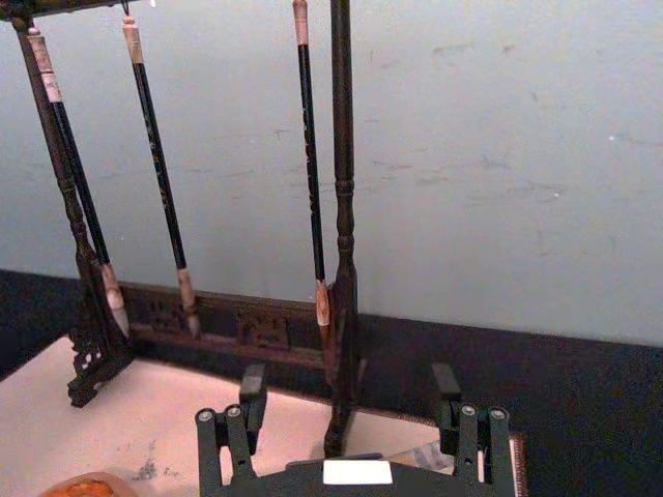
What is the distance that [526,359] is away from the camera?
1.319ft

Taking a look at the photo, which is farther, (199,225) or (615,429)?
(199,225)

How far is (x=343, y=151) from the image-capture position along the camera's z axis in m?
0.263

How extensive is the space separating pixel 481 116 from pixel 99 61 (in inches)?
17.25

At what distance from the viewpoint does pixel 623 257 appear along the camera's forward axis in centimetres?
38.9

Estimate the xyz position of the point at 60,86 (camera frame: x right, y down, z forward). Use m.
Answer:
(-0.341, -0.207, 0.513)

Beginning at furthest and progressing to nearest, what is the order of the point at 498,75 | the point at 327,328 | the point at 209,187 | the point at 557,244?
1. the point at 209,187
2. the point at 557,244
3. the point at 498,75
4. the point at 327,328

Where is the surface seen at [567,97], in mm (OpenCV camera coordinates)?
(206, -131, 350)

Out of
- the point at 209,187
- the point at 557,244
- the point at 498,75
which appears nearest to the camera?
the point at 498,75

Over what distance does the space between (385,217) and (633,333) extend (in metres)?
0.280

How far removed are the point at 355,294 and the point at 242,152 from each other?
0.812 ft

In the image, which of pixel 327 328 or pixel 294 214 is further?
pixel 294 214

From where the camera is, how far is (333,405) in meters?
0.307

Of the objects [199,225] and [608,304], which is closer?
[608,304]

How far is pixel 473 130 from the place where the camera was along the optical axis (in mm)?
385

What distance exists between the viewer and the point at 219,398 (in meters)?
0.383

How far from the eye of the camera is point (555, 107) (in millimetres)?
356

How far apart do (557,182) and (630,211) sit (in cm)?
6.9

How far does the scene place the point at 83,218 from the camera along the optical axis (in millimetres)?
366

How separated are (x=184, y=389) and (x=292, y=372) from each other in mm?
106

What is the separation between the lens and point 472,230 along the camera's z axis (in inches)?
16.69

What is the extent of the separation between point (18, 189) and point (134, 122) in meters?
0.270

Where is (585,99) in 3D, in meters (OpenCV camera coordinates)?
(0.220, -0.128, 0.347)
